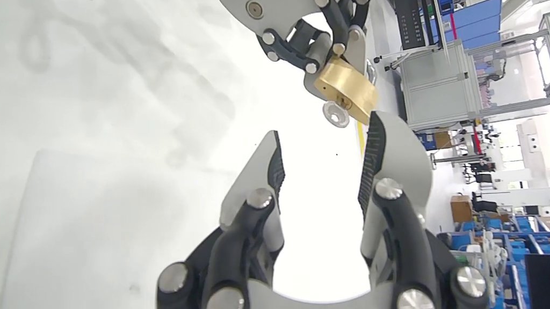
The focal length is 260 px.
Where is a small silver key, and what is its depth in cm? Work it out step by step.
Position in the image: (335, 113)
Edge pixels: (323, 105), (347, 124)
Size in pixels = sqrt((347 - 323)^2 + (124 - 105)^2) = 31 px
True size ≈ 2.4 cm
Distance = focal length * true size / size in pixels = 260 * 2.4 / 31 = 20.1 cm
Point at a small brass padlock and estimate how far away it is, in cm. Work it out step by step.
Position in the image: (349, 88)
Edge pixels: (338, 105), (361, 73)
Size in pixels = sqrt((361 - 338)^2 + (105 - 73)^2) = 39 px
True size ≈ 2.8 cm
Distance = focal length * true size / size in pixels = 260 * 2.8 / 39 = 18.7 cm
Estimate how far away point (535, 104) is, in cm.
247.1
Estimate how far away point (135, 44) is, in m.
0.21
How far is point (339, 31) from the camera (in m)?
0.16
